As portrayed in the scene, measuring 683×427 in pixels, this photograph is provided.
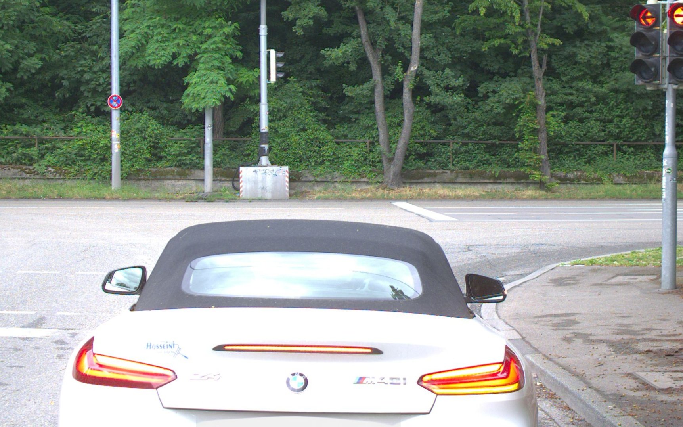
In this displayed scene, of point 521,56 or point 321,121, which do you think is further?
point 521,56

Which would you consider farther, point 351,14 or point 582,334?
point 351,14

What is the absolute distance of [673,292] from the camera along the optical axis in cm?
1521

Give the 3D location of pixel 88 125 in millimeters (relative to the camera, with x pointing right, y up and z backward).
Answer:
(-7789, 2695, -41736)

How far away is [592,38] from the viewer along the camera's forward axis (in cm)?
4718

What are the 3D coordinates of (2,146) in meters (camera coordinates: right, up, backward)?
(-10.33, 2.04, -41.25)

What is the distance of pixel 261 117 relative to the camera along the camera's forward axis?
42586 millimetres

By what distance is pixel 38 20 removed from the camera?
41.9 metres

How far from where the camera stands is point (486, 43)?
1614 inches

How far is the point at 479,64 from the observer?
4244 cm

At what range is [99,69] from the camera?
4188 cm

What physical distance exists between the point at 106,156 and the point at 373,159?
8.04 metres

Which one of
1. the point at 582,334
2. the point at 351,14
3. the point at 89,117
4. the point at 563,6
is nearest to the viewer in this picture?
the point at 582,334

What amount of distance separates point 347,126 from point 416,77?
4717 mm

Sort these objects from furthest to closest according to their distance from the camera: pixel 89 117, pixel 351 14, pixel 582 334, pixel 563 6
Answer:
pixel 351 14, pixel 89 117, pixel 563 6, pixel 582 334

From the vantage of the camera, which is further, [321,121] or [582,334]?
[321,121]

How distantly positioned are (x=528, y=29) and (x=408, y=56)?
4.97 meters

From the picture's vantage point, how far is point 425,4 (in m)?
40.5

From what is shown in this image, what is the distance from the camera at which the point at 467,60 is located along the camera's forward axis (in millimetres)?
42063

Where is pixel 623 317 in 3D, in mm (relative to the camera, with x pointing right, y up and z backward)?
(2761, -1010, -13330)

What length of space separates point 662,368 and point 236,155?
31545 millimetres

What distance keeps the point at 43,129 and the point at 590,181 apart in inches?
652

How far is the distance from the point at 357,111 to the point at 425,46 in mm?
4135
